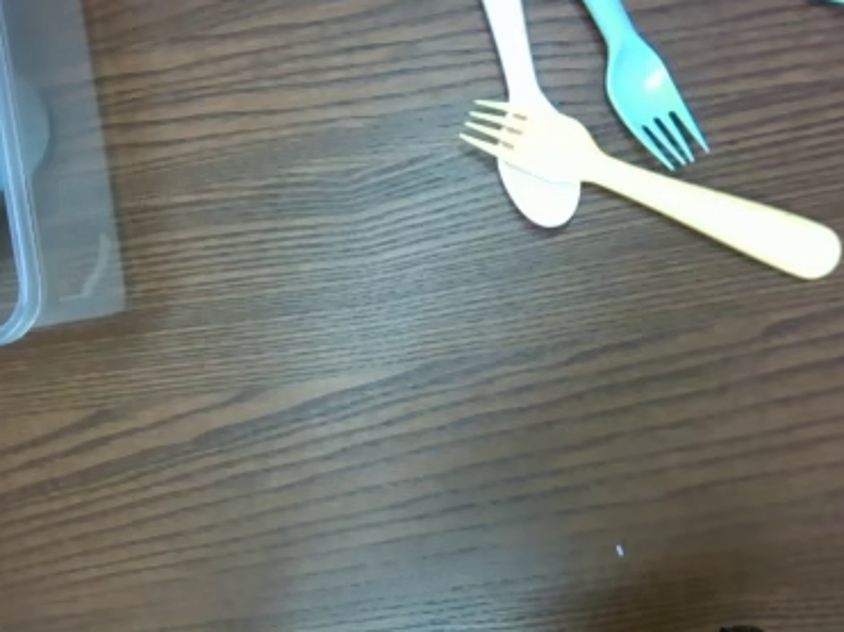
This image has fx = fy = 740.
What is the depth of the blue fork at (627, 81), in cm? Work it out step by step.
Actual size ~ 2.3 cm
Edge pixels: (608, 92), (662, 63)
Apparent size = sqrt((662 - 608)**2 + (92 - 63)**2) = 61 px
Distance from the camera = focal length * actual size / apparent size = 740 * 2.3 / 61 = 27.9 cm
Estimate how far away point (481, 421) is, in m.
0.33
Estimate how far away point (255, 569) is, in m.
0.36
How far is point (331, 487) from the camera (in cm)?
34.5
